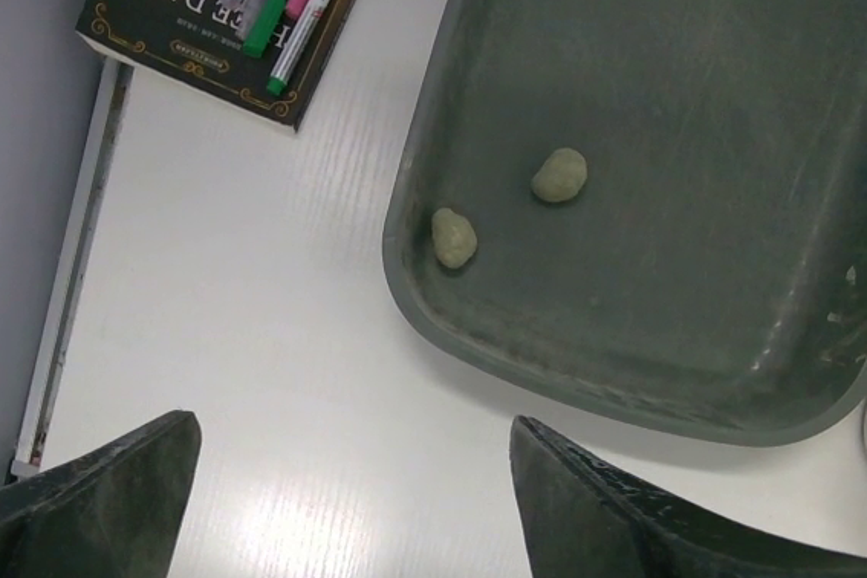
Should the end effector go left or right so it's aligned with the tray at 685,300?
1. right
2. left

1

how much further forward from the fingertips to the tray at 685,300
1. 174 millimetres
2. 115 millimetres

1

